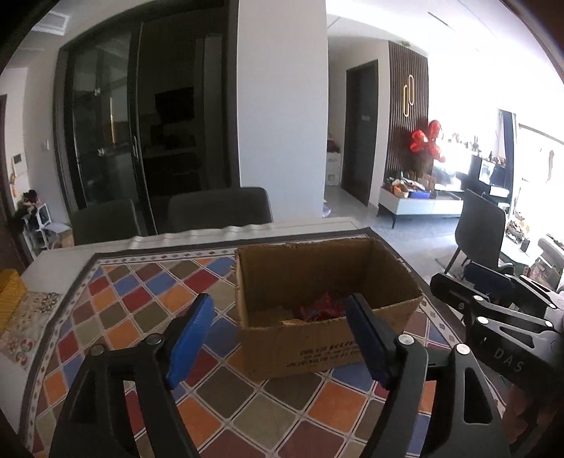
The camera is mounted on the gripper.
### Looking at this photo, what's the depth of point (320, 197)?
1565 mm

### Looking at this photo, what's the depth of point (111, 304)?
382 mm

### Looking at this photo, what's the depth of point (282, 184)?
1460 mm

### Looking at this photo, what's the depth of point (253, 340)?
209 mm

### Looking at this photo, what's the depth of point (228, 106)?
1121 mm

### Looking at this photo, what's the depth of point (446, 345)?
291 mm

